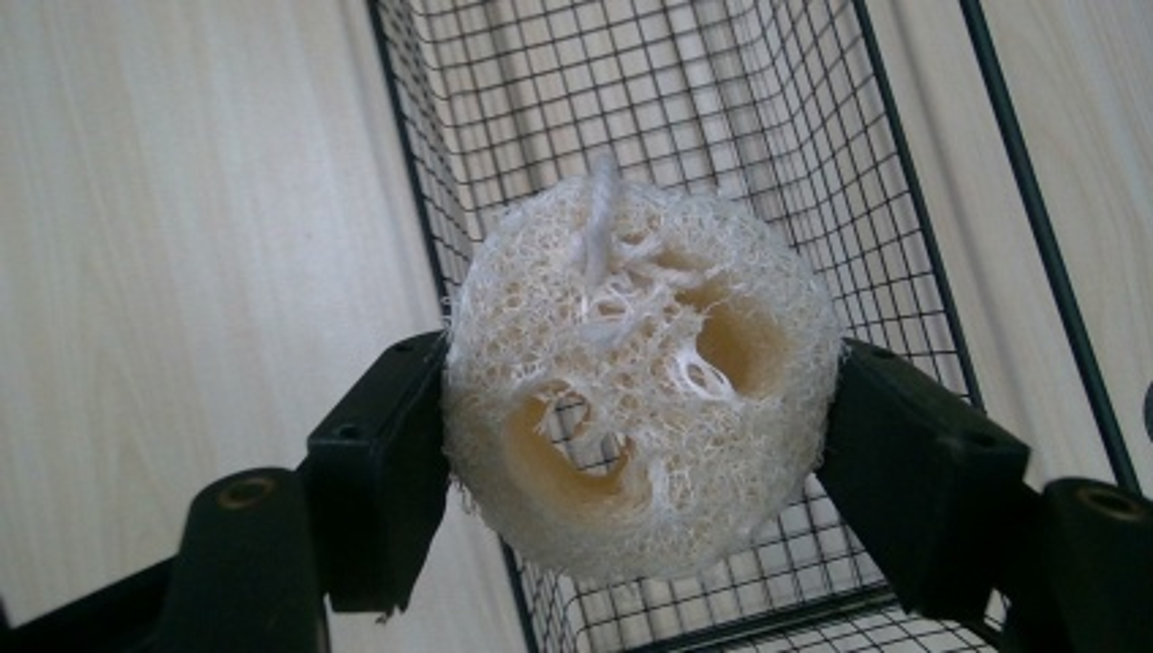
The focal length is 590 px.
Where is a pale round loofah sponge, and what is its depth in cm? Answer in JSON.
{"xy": [651, 322], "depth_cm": 8.2}
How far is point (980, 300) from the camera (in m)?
0.247
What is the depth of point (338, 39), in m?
0.263
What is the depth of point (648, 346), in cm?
8.1
